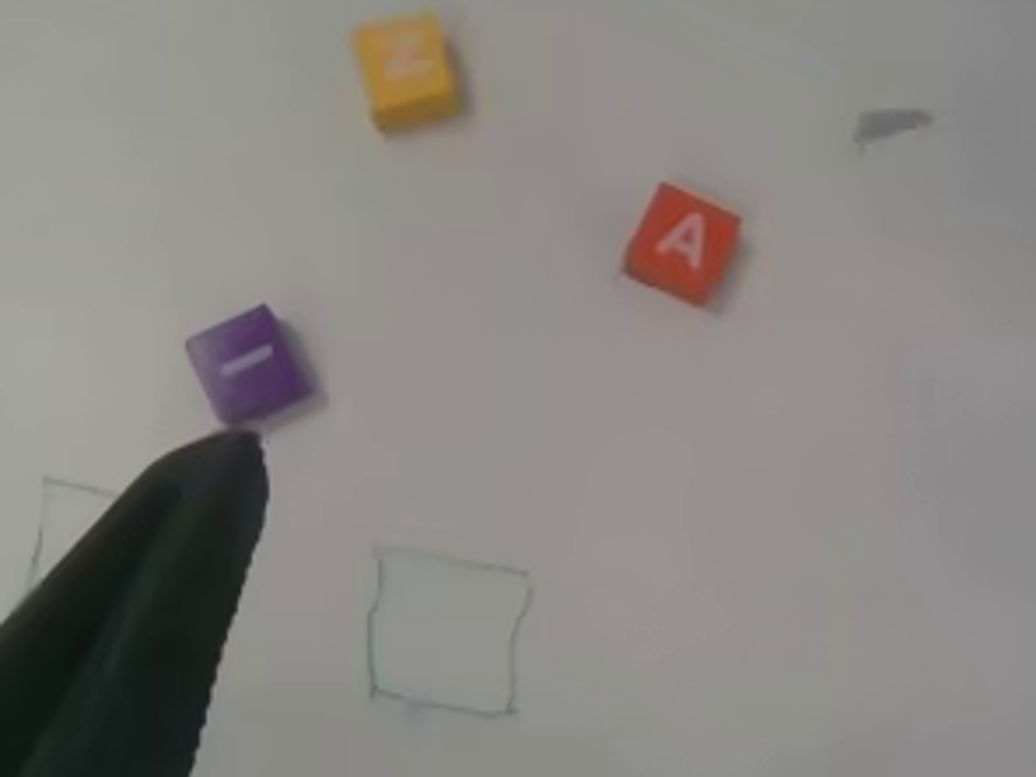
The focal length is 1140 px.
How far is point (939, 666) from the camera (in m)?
0.377
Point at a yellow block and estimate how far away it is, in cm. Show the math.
Position in the image: (397, 43)
Opposite edges: (393, 19), (421, 124)
Size in the image = √((421 - 393)² + (124 - 19)²) = 109 px
Physical size ≈ 3.5 cm
Depth = focal length × physical size / size in the image = 1140 × 3.5 / 109 = 36.6 cm
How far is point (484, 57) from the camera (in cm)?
39.5
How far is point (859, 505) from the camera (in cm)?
38.3
